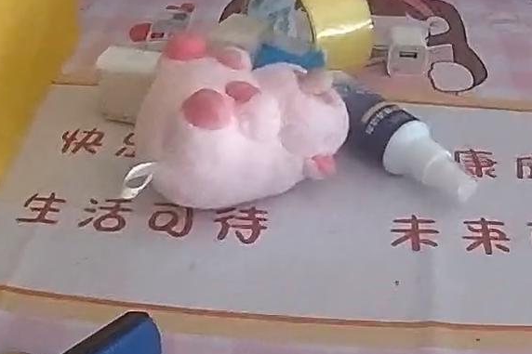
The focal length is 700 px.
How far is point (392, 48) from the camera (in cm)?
47.6
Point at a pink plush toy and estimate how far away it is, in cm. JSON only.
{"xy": [228, 133], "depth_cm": 31.1}
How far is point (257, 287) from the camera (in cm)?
31.7
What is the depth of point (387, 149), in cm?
37.5
